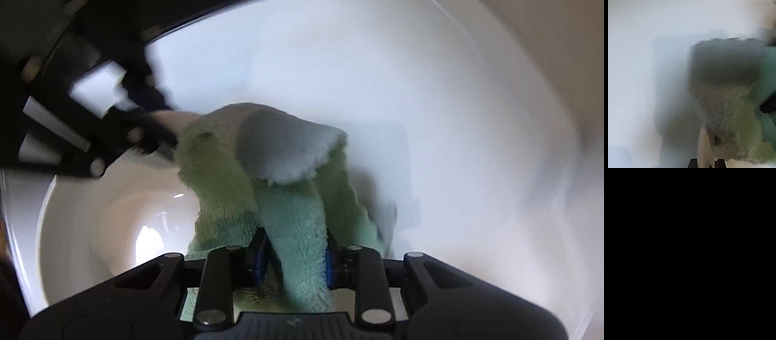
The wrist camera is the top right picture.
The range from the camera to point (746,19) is 318 millimetres.
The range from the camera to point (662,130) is 236 millimetres.
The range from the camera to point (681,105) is 250 millimetres.
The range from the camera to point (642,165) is 216 millimetres.
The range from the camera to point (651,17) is 323 millimetres.
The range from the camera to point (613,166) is 216 millimetres.
